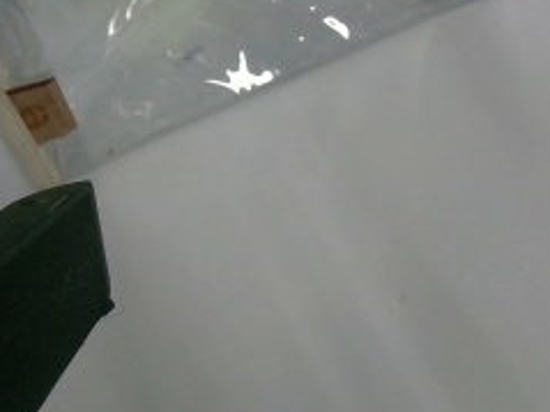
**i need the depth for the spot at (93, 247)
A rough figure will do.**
0.08 m

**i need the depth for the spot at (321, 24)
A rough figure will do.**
0.25 m

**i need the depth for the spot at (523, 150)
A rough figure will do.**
0.23 m

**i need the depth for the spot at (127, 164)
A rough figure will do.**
0.24 m

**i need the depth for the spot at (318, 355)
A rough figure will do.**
0.20 m

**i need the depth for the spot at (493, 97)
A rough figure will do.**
0.23 m

